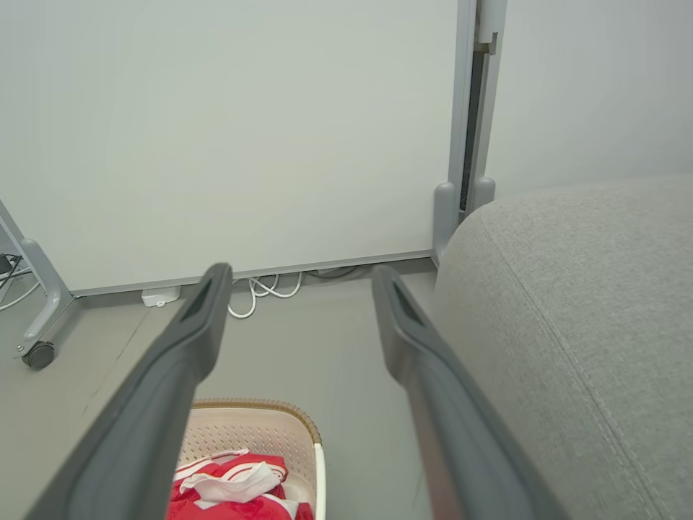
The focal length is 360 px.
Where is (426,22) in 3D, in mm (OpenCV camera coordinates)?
(130, -385, 577)

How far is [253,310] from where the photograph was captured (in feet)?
2.718

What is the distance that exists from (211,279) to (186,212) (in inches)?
28.20

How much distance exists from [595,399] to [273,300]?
705 millimetres

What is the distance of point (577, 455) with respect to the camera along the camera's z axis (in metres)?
0.231

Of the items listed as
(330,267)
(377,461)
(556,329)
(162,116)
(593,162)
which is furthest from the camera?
(330,267)

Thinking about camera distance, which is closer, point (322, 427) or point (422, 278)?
point (322, 427)

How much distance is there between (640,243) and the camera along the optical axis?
32.6cm

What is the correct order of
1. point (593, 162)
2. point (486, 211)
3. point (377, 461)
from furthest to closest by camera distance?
1. point (593, 162)
2. point (377, 461)
3. point (486, 211)

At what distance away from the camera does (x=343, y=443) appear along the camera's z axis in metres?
0.561

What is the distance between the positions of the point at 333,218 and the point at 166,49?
17.29 inches

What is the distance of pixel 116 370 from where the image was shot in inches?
27.59

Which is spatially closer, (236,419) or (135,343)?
(236,419)

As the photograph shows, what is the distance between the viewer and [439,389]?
0.222 feet

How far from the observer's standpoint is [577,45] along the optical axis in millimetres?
612

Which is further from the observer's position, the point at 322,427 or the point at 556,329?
the point at 322,427

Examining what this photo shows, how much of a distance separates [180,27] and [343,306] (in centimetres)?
62.3

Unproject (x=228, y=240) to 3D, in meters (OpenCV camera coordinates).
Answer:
(-0.270, -0.045, 0.777)

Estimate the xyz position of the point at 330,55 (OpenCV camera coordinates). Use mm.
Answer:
(-27, -347, 589)

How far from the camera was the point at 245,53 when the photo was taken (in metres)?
0.573

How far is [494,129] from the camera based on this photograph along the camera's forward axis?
0.691 meters

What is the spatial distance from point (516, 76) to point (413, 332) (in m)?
0.709

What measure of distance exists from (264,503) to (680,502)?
37.4 cm
